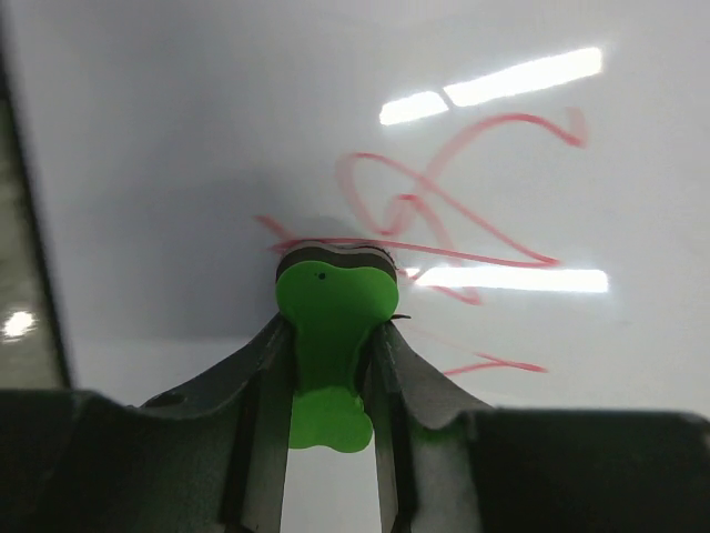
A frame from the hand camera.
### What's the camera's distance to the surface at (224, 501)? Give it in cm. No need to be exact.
The surface at (224, 501) sits about 7 centimetres away.

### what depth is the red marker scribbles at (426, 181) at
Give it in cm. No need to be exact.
13 centimetres from the camera.

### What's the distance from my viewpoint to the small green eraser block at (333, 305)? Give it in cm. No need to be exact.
Roughly 13 centimetres.

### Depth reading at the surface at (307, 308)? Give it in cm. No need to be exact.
I'd say 13 centimetres.

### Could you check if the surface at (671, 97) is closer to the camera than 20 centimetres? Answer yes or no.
yes

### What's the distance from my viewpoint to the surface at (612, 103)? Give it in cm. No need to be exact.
The depth is 13 centimetres.

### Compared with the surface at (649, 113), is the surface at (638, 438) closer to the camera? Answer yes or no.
yes

